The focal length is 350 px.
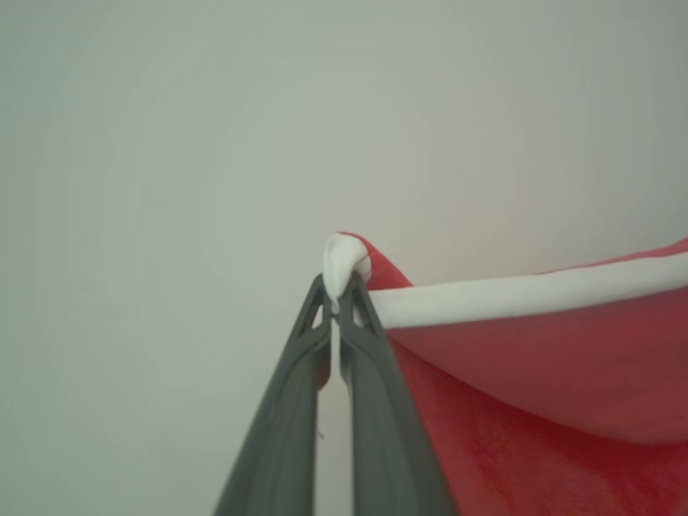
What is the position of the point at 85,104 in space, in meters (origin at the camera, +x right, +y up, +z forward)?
(-0.195, 0.117, 0.255)

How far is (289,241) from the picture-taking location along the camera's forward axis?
0.274 metres

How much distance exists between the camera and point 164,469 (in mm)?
247

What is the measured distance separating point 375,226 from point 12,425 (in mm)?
303

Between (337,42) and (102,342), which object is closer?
(102,342)

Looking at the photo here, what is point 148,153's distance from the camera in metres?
0.250

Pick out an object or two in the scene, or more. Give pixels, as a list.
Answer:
- garment (589, 388)

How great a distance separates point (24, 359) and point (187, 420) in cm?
11.9

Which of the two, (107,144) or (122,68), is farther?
(122,68)

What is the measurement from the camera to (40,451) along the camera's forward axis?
0.732 ft

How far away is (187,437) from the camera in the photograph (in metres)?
0.252

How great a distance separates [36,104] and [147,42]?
9.7 centimetres

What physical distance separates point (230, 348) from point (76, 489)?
14.9cm

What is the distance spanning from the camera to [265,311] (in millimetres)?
269

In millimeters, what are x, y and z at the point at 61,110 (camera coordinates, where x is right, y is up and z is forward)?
(-211, 111, 251)

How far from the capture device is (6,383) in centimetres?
21.8

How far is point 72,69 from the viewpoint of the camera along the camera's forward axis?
0.852 ft

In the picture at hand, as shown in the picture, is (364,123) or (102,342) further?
(364,123)
